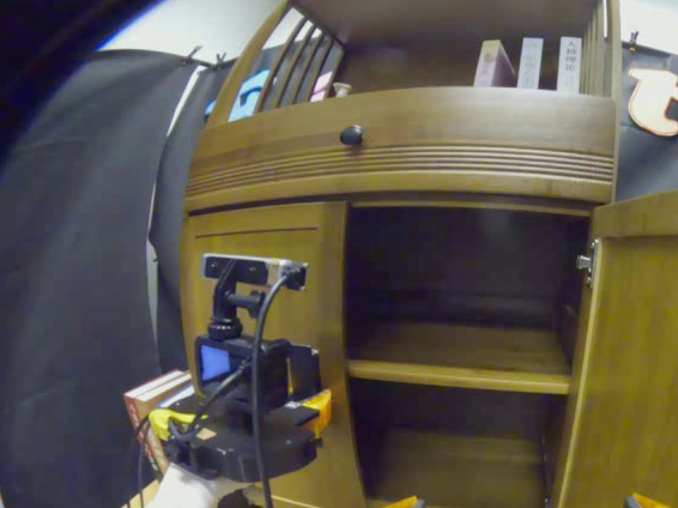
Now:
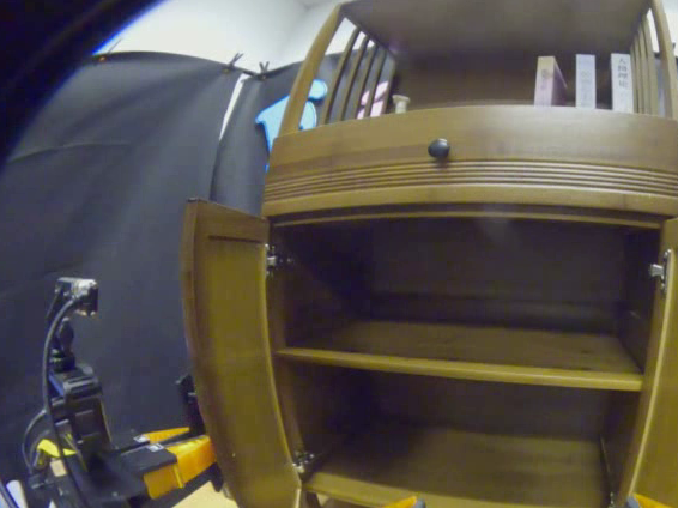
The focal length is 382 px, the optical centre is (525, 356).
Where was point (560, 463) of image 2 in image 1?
[493, 467]
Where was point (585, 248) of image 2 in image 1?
[523, 240]
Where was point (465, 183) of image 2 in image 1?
[379, 171]
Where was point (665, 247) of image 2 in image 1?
[593, 236]
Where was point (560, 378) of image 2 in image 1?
[479, 379]
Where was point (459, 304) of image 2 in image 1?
[392, 299]
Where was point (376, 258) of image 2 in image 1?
hidden
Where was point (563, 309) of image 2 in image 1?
[499, 304]
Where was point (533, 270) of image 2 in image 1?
[468, 263]
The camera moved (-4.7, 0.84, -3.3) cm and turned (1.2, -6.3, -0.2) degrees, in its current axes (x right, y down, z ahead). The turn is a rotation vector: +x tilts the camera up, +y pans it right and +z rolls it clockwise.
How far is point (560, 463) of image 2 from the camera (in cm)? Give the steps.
In image 1: (493, 467)
Lens distortion: too large to triangulate
Depth ~ 76.3 cm
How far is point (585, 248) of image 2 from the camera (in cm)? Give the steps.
In image 1: (523, 240)
Lens distortion: too large to triangulate
Depth ~ 75.8 cm
